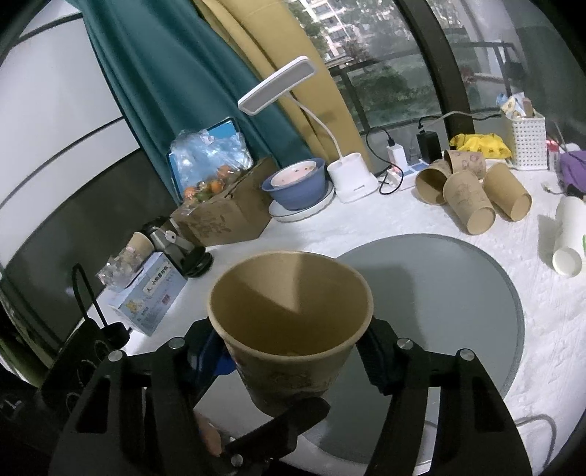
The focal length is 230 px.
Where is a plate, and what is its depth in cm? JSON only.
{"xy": [284, 215], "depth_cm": 53.9}
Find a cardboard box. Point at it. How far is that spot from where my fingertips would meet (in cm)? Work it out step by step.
Where the fingertips would meet: at (292, 302), depth ≈ 12.9 cm
Cardboard box: at (234, 215), depth ≈ 51.7 cm
Forward = object depth - fingertip depth = 51.7 - 12.9 = 38.8 cm
Right of the fingertips ≈ -13.0 cm
Down from the fingertips ≈ -9.4 cm
Straight-line distance = √(forward² + right² + down²) = √(38.8² + (-13.0)² + (-9.4)²) = 42.0 cm
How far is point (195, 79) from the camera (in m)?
0.493
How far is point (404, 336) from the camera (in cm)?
21.0
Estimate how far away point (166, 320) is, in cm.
43.6
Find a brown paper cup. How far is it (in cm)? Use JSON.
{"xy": [464, 194], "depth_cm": 25.3}
